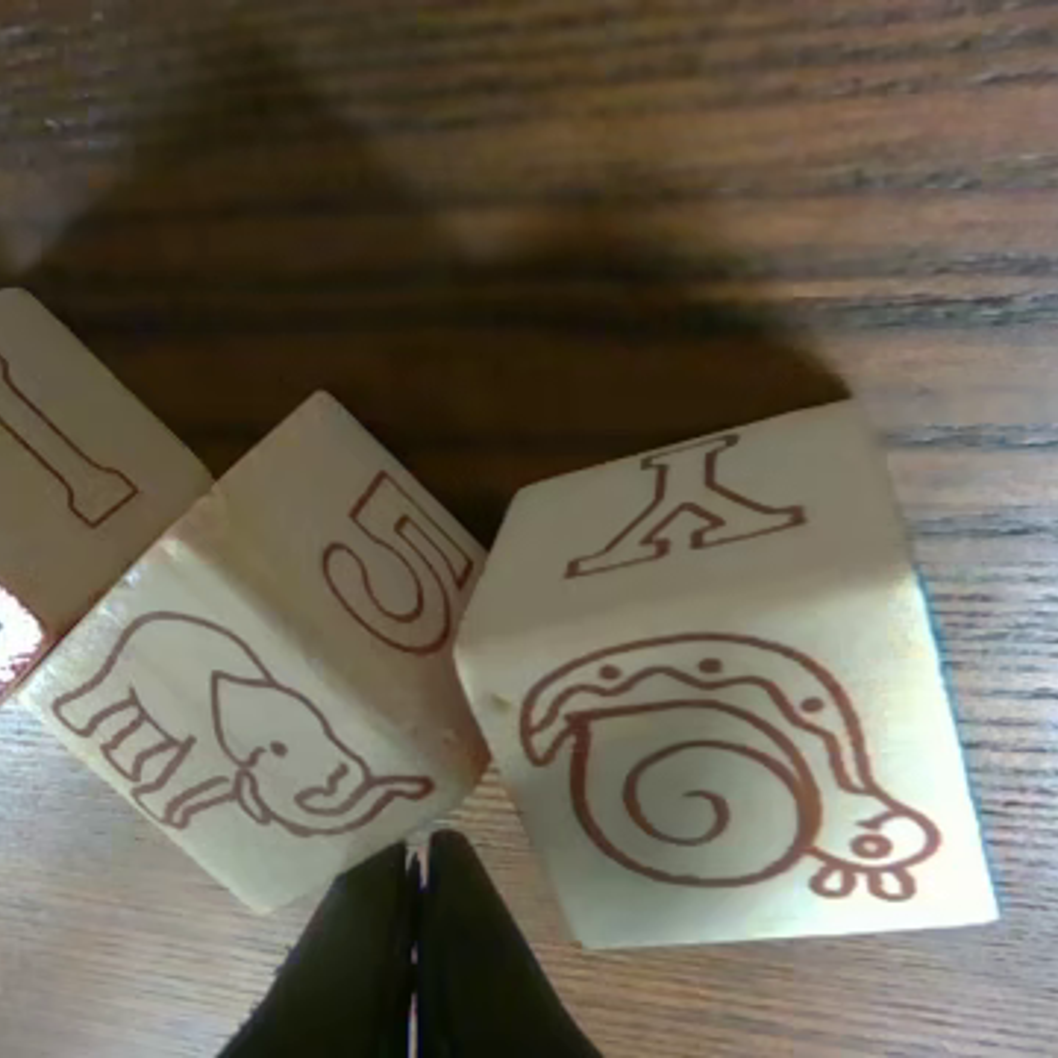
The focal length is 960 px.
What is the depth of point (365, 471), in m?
0.089
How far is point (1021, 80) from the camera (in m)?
0.068
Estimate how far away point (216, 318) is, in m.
0.095
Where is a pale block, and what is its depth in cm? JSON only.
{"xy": [251, 692], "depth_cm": 7.6}
